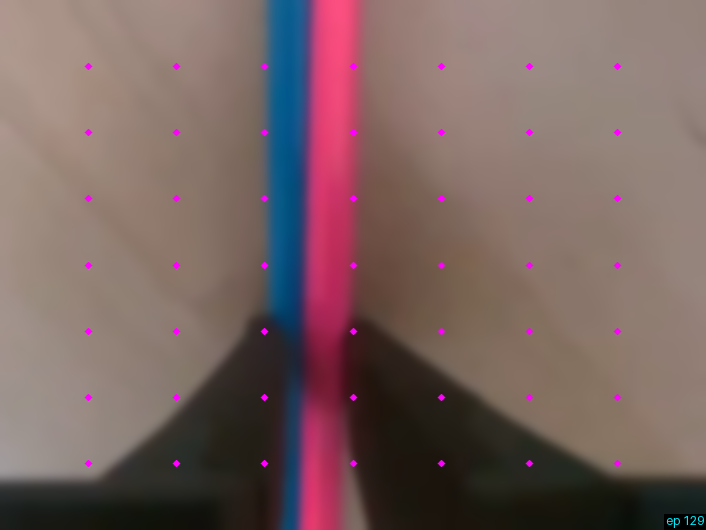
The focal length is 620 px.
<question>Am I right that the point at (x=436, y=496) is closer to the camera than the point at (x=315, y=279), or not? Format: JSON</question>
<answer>{"answer": true}</answer>
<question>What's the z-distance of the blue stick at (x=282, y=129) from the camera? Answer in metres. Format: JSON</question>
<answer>{"answer_m": 0.088}</answer>
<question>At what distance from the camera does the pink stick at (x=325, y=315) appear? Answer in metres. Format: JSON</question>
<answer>{"answer_m": 0.096}</answer>
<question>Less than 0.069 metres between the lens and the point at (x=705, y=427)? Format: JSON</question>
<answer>{"answer": false}</answer>
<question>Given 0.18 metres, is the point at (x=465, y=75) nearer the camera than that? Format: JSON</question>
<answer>{"answer": true}</answer>
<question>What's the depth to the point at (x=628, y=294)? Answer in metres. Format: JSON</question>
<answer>{"answer_m": 0.104}</answer>
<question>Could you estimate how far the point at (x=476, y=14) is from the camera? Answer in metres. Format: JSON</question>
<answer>{"answer_m": 0.087}</answer>
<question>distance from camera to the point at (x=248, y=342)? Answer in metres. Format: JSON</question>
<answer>{"answer_m": 0.090}</answer>
